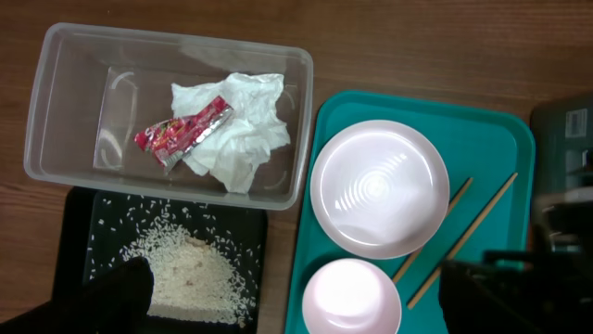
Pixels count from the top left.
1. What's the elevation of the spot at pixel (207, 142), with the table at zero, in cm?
roughly 2.4 centimeters
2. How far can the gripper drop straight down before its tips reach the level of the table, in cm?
roughly 33.4 centimeters
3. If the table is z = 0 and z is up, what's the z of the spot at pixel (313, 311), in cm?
roughly 2.2 centimeters
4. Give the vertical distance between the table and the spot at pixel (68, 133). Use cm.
roughly 5.3 centimeters
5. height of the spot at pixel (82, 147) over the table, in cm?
roughly 2.7 centimeters
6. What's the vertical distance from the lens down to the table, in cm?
roughly 43.1 centimeters
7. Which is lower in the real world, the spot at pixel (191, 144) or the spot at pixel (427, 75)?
the spot at pixel (427, 75)
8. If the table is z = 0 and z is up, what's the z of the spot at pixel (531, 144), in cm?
roughly 1.7 centimeters
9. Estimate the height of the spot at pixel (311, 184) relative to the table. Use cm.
roughly 1.8 centimeters
